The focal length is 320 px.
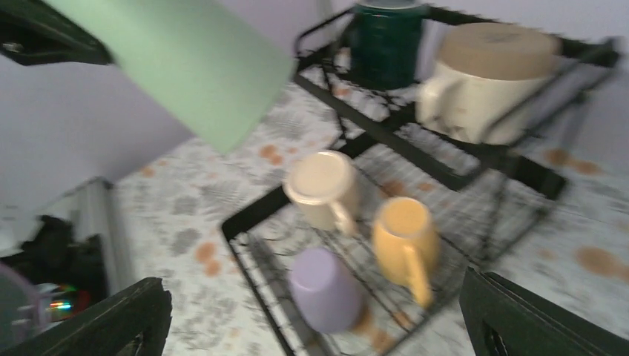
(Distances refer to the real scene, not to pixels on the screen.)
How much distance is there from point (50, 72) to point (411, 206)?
2.414 ft

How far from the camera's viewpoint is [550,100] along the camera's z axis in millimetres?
482

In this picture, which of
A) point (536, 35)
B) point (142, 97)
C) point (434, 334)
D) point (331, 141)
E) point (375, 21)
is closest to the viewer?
point (536, 35)

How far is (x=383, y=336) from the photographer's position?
399 mm

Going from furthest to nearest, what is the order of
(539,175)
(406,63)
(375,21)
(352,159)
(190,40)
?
1. (352,159)
2. (539,175)
3. (406,63)
4. (375,21)
5. (190,40)

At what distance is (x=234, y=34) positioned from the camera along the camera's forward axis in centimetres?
18.5

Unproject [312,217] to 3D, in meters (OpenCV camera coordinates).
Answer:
(-0.005, 0.053, 0.466)

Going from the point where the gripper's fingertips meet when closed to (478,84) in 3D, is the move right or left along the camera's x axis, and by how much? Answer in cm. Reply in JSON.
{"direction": "right", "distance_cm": 12.8}

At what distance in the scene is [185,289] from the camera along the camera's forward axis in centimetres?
51.8

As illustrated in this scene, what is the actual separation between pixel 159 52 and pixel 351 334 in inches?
15.06

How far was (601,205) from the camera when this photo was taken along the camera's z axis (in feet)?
1.435

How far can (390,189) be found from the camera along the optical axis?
54.6cm

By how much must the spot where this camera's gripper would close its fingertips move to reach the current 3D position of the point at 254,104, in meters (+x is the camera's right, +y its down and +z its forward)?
(-0.039, -0.079, 0.093)

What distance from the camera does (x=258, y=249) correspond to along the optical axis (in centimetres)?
53.1

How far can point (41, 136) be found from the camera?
68.0cm

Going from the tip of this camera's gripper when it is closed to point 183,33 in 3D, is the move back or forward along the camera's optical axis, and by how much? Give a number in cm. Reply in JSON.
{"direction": "forward", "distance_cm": 7.7}

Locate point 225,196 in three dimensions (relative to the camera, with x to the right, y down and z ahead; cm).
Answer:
(-18.2, 3.0, 63.7)

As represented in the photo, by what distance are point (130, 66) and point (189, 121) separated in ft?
0.142

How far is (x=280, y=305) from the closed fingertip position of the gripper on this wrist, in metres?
0.395

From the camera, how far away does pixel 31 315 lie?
0.543 meters

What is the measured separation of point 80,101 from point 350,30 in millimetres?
641

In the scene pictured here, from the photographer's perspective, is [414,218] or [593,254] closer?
[414,218]

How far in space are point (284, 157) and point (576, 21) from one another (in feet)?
1.658

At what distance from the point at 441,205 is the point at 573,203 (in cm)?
17.7

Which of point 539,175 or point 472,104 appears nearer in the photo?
point 472,104

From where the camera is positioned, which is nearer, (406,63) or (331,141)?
(406,63)

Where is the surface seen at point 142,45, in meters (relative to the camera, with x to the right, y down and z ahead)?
(-0.095, -0.074, 0.172)
